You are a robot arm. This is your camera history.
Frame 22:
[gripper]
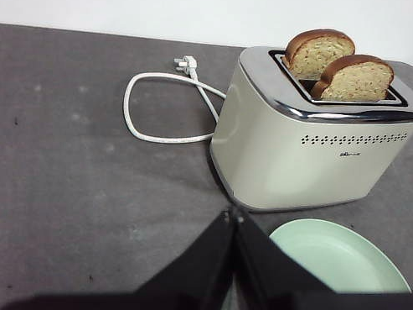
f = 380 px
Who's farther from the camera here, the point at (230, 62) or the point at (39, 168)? The point at (230, 62).
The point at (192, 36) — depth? Approximately 859mm.
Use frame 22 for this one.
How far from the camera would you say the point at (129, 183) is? Approximately 510mm.
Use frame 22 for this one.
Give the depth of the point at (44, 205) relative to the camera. Approximately 456mm.
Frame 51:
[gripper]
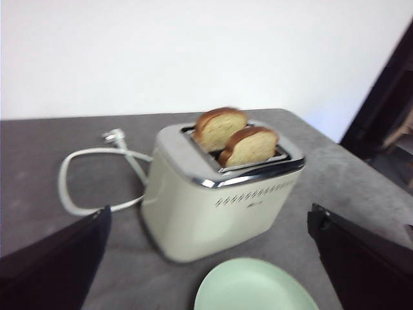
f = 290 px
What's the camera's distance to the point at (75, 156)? Approximately 628mm.
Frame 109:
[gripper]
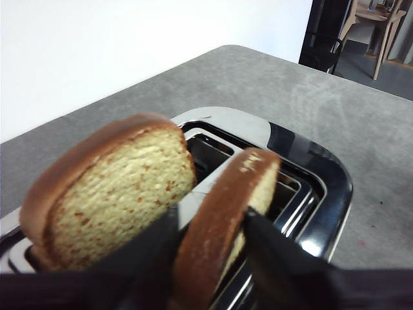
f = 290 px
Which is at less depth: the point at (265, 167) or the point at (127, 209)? The point at (265, 167).
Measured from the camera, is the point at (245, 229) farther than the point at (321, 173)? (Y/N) N.
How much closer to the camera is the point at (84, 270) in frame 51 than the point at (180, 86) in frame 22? 606mm.
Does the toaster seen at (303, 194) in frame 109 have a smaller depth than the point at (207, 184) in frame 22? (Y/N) Y.
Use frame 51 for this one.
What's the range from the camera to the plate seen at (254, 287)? Approximately 470mm.
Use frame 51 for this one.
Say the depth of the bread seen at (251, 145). Approximately 438mm.
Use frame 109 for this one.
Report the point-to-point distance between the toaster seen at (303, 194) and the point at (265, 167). Approximately 57mm.
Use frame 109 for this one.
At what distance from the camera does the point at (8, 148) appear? Approximately 489mm.
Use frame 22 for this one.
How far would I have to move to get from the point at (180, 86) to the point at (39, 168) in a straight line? Approximately 306mm.
